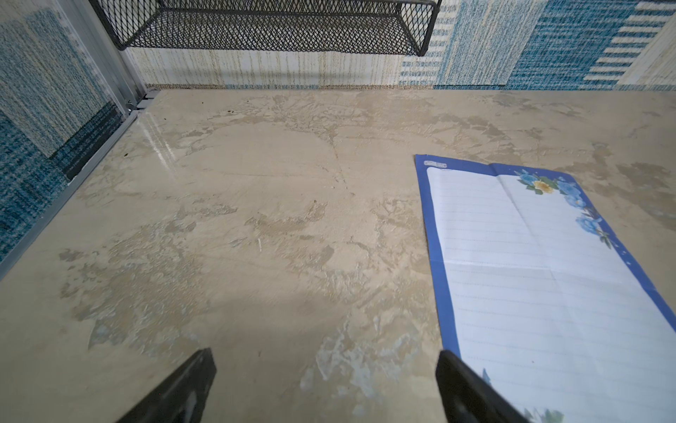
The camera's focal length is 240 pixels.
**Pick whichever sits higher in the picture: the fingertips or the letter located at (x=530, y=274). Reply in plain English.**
The letter located at (x=530, y=274) is higher in the picture.

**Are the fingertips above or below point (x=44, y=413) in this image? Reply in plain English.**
In the image, the fingertips are above point (x=44, y=413).

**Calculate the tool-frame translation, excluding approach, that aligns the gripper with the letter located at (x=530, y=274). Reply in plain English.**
The alignment correction needed for the letter located at (x=530, y=274) in the gripper frame is 163 millimetres right and 41 millimetres down.

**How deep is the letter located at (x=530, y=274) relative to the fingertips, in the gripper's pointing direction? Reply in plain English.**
Along where the gripper points, the separation between its tips and the letter is 78 millimetres.

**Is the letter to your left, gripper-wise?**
No

